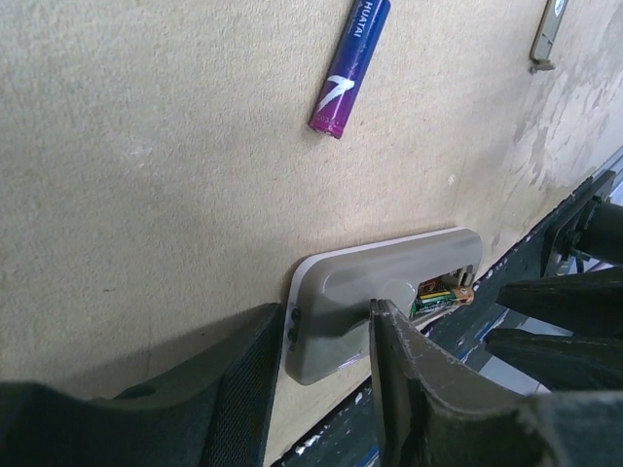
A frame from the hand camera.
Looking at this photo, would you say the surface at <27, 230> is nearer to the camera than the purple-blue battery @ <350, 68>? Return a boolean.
True

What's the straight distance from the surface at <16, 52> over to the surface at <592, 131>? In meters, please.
0.442

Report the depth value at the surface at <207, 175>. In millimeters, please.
113

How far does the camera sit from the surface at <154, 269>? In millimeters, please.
112

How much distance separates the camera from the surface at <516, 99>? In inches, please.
9.0

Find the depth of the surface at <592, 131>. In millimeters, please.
375

